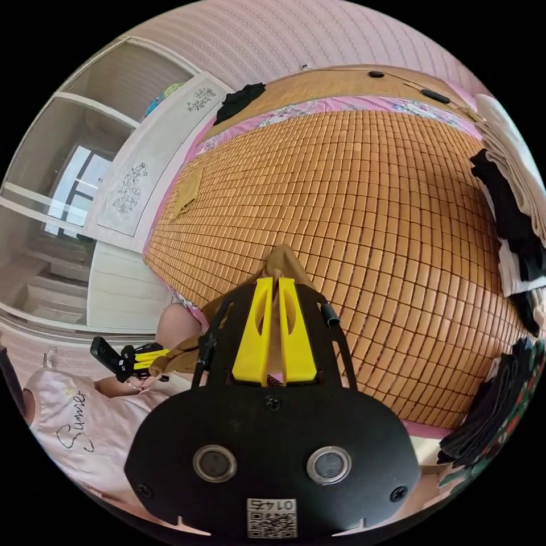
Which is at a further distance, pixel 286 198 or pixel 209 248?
pixel 209 248

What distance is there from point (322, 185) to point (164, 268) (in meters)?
0.696

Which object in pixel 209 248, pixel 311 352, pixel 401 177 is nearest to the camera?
pixel 311 352

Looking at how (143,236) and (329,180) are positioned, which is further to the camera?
(143,236)

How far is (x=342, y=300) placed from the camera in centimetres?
25.6

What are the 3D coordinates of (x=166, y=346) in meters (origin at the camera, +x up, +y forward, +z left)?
(-0.205, 0.397, 0.330)

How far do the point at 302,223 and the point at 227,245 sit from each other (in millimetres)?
213

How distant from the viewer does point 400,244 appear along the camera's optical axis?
0.716 feet

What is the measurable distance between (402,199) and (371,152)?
0.496ft

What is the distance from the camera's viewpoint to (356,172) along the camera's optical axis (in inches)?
10.89

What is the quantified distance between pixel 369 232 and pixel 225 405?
306 mm

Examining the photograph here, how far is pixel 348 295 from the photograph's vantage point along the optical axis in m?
0.252

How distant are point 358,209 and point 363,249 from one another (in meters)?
0.085

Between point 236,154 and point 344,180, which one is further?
point 236,154

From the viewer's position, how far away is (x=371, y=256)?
0.242 metres

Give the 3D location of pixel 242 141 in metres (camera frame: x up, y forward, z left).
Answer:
(0.603, 0.539, 0.139)

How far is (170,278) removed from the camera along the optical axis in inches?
22.09

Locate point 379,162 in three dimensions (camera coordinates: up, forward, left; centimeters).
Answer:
(26.1, 25.3, -23.7)

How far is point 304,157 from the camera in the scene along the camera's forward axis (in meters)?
0.355

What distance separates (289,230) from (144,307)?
158.2cm

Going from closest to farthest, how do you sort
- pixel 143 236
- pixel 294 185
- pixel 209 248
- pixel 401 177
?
pixel 401 177 < pixel 294 185 < pixel 209 248 < pixel 143 236

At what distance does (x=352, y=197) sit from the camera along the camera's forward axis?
0.902 feet

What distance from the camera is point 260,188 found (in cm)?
41.1
